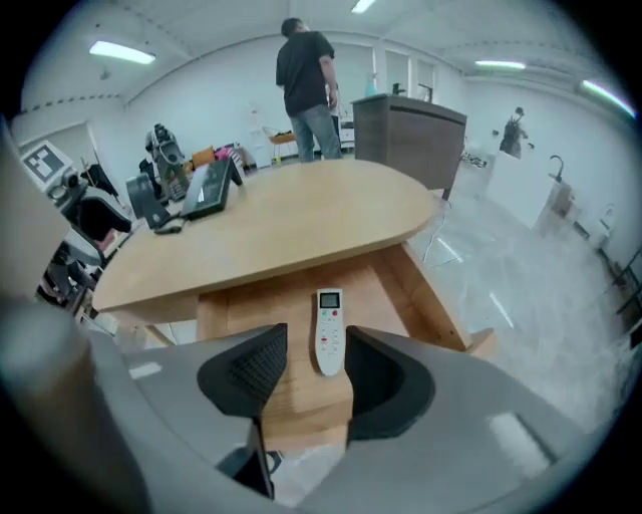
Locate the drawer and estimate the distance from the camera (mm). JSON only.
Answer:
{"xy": [250, 312], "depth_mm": 251}

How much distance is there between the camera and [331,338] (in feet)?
0.648

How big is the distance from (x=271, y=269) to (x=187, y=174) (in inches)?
152.53

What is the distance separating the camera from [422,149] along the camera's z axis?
0.768 metres

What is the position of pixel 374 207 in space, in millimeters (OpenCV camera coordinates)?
(93, -76, 240)

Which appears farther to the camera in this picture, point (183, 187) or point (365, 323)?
point (183, 187)

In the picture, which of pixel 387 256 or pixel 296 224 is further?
pixel 387 256

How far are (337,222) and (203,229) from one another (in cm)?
26.7

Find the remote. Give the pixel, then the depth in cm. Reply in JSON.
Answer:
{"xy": [329, 331], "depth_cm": 20.4}

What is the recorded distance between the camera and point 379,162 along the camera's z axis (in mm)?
851

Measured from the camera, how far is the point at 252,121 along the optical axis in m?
2.195

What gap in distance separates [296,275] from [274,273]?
116 mm

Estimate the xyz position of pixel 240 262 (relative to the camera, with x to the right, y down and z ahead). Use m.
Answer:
(-0.101, 0.012, 0.183)

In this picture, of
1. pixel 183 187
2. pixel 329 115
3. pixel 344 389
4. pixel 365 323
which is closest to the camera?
pixel 344 389

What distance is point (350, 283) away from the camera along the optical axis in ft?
0.879

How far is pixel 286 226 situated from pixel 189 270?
163mm

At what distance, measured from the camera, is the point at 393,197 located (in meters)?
0.261

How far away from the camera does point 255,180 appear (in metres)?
0.451

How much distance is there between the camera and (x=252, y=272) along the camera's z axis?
0.169 meters
